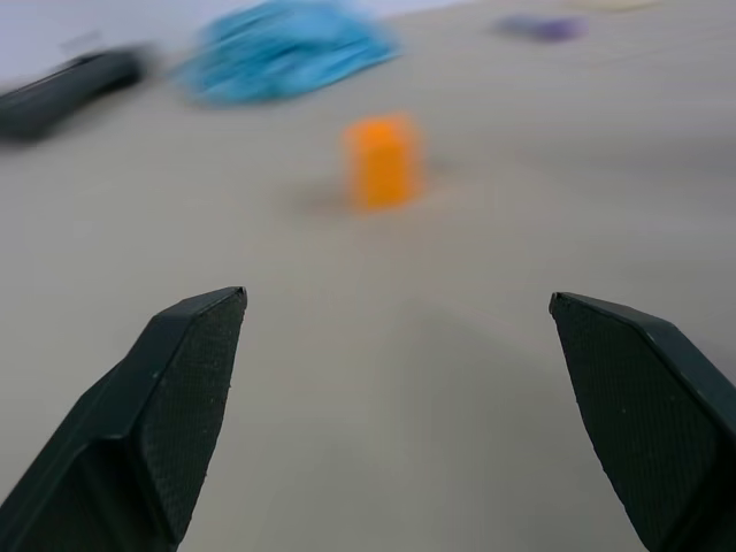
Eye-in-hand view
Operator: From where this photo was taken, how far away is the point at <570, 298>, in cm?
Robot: About 9.5 centimetres.
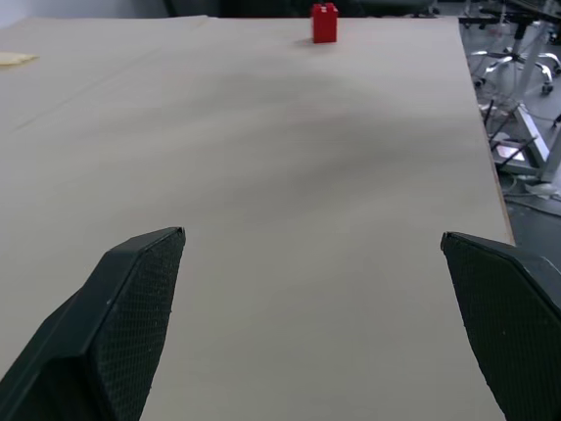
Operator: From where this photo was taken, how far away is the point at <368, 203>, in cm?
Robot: About 23.8 centimetres.
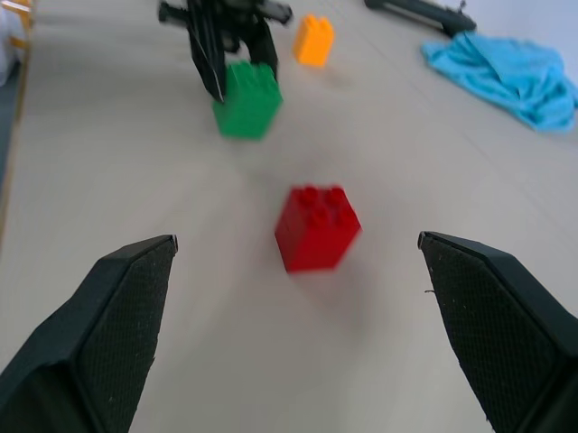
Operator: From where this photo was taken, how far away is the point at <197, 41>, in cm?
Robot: About 24.1 centimetres.
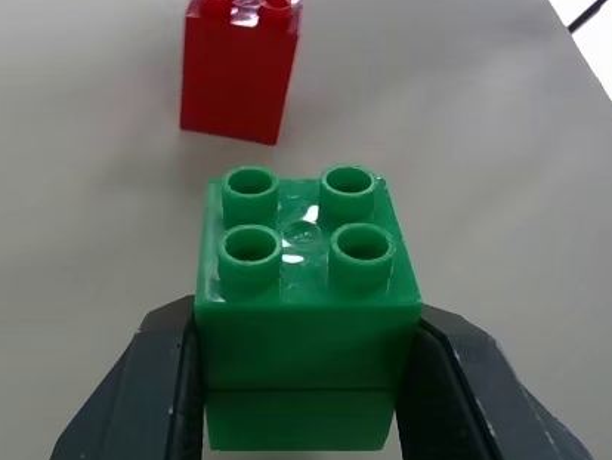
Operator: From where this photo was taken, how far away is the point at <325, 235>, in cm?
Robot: About 9.3 centimetres.
